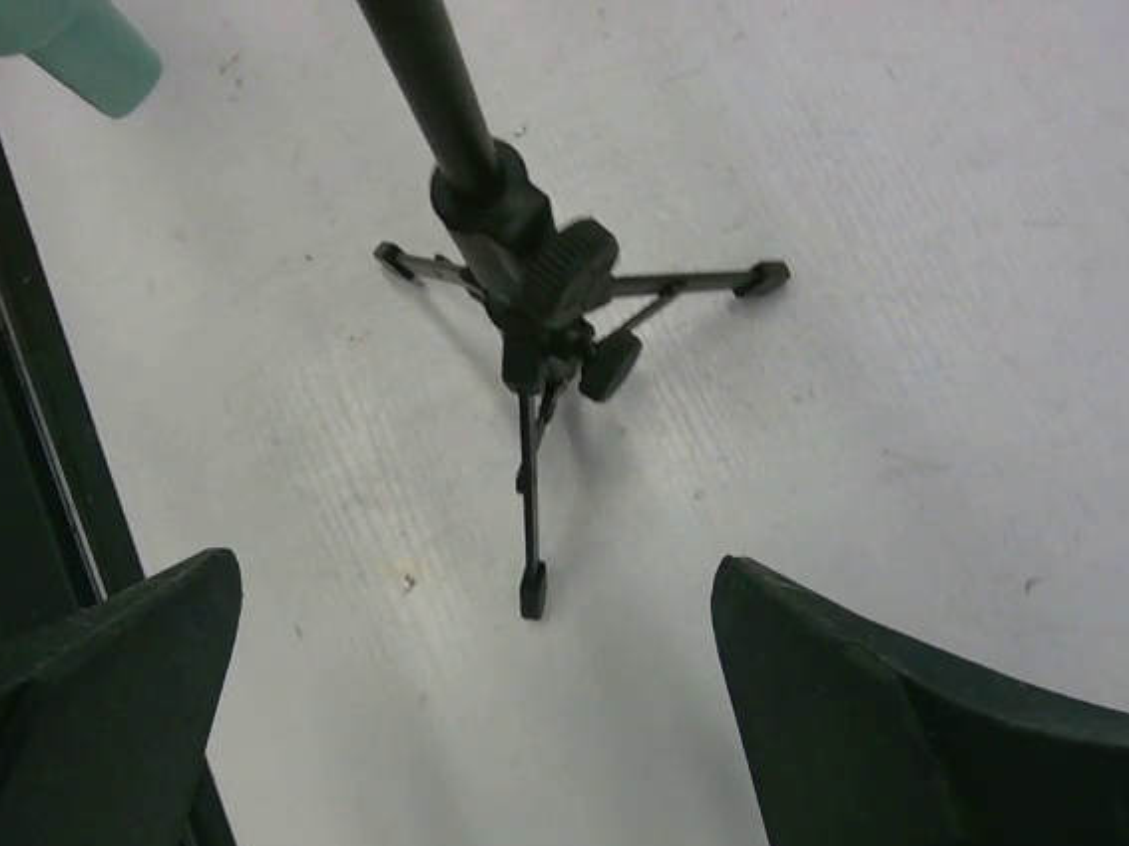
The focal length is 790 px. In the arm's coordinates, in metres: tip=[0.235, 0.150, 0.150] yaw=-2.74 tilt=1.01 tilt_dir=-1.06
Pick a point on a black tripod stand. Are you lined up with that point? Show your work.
Black tripod stand: at (536, 273)
Where the gripper would land if lowered vertically: (547, 575)
Error right in the image ≈ 0.013 m
Error up in the image ≈ 0.055 m
Image right, in the arm's axes = (cos(yaw), sin(yaw)) = (cos(-2.74), sin(-2.74)) = (-0.920, -0.391)
Image up, in the arm's axes = (-sin(yaw), cos(yaw)) = (0.391, -0.920)
Move = error right × image right + error up × image up = 0.013 × (-0.920, -0.391) + 0.055 × (0.391, -0.920) = (0.010, -0.056) m
Goal = tip + move = (0.235, 0.150) + (0.010, -0.056) = (0.245, 0.094) m
Distance to move = √(0.010² + (-0.056)²) = 0.057 m
Lined up (within 0.02 m)? 0.057 ≥ 0.02, so no
